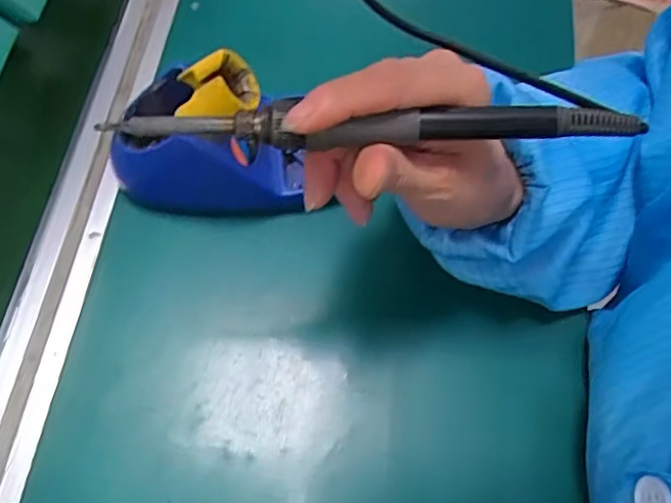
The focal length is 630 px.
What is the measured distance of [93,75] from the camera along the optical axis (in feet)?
1.509

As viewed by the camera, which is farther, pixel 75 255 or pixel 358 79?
pixel 75 255

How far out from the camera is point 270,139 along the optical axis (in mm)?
251

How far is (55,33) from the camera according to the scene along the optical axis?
467mm

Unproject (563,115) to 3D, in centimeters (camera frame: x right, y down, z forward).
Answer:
(8.9, -5.3, 24.5)

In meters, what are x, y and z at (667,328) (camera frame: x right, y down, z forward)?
(0.142, 0.033, 0.267)

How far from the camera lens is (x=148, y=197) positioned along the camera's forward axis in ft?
1.281

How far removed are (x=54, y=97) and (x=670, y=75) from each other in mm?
407

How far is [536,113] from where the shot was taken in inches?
9.73

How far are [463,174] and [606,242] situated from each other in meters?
0.146

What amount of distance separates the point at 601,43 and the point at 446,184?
77.4 cm

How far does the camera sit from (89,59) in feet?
1.534

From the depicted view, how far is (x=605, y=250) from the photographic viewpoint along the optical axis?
0.370 m

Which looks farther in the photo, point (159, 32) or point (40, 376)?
point (159, 32)

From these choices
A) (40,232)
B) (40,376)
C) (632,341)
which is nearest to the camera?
(632,341)

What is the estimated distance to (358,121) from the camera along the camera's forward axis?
0.242 meters

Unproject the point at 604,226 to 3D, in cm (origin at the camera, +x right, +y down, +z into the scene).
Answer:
(15.8, -1.5, 36.9)

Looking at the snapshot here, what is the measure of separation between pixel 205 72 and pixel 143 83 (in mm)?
100

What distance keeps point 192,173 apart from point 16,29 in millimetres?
183

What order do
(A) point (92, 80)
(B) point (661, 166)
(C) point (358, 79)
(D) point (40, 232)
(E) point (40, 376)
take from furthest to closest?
1. (A) point (92, 80)
2. (D) point (40, 232)
3. (E) point (40, 376)
4. (B) point (661, 166)
5. (C) point (358, 79)

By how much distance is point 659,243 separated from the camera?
1.093 feet

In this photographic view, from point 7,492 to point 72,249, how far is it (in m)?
0.141

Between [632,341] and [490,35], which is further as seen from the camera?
[490,35]
